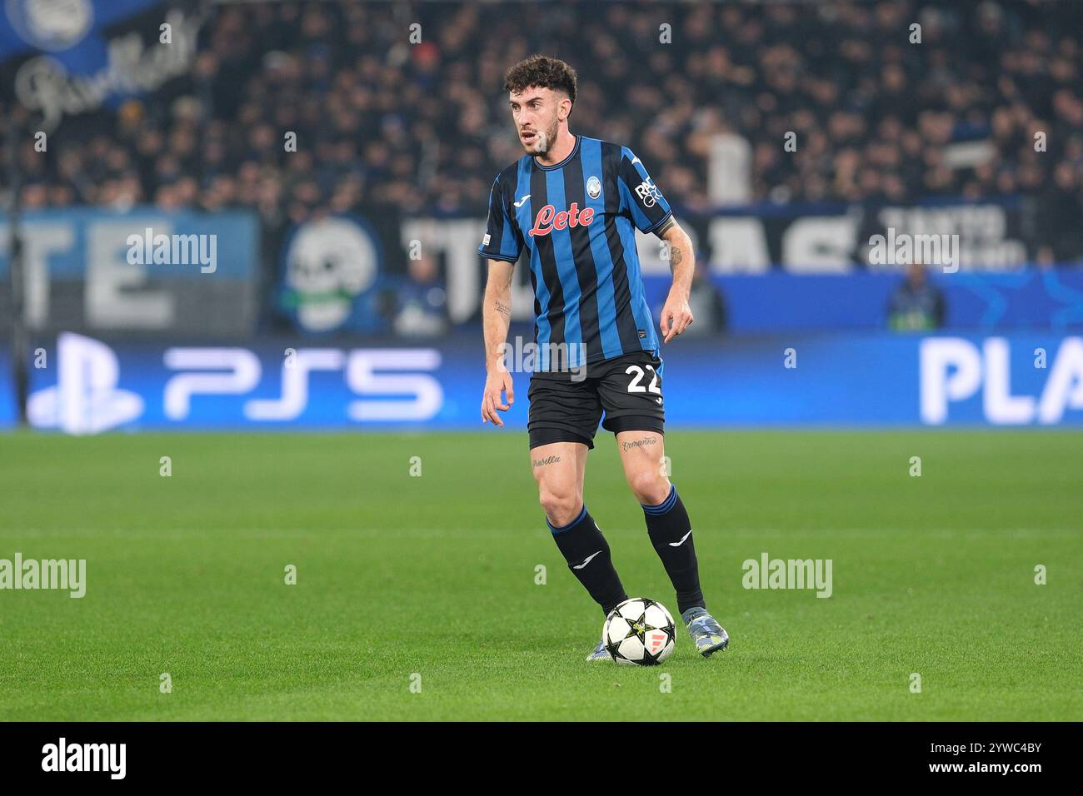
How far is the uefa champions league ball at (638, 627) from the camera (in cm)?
593.8
